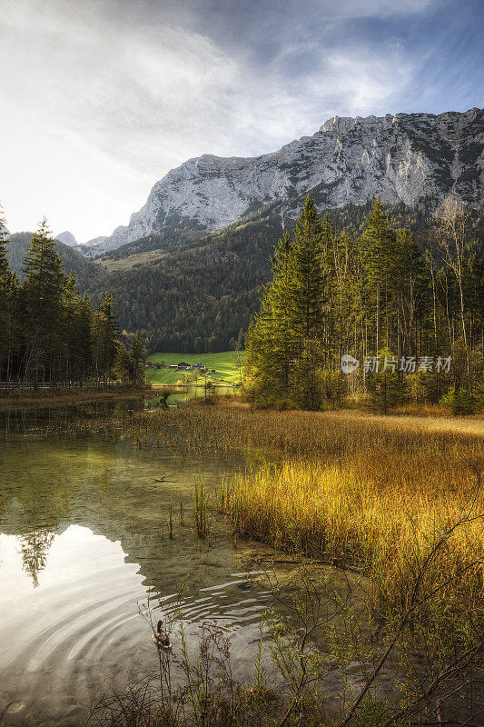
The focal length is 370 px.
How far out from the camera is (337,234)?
149 feet

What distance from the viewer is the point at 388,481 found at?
30.1 ft

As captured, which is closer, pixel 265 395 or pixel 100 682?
pixel 100 682

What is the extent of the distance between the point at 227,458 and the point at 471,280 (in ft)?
167

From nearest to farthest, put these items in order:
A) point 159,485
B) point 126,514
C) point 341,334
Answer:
point 126,514 → point 159,485 → point 341,334

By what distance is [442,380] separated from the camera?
35.0m

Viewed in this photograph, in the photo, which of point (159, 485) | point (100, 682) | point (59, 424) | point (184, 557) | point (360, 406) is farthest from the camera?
point (360, 406)

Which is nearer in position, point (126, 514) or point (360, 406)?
point (126, 514)

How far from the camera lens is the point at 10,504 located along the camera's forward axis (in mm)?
8773

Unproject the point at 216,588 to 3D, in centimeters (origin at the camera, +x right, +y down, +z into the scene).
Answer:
(-35, 311, 506)

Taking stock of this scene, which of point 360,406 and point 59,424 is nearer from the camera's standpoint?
point 59,424

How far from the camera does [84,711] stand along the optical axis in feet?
9.75

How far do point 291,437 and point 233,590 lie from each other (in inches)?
503

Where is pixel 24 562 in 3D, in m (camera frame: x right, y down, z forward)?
(-3.51, 3.19, 5.89)

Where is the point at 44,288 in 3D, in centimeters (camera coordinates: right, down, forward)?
(-2255, -854, 4172)

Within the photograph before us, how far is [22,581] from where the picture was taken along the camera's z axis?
5.36 meters

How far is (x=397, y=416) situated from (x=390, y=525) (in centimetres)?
2274

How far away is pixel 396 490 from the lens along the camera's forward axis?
803 centimetres

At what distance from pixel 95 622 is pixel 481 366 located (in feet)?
117

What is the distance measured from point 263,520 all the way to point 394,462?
554 centimetres

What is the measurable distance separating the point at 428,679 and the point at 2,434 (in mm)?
21524

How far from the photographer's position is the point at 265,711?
2805 millimetres

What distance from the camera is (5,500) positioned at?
912cm
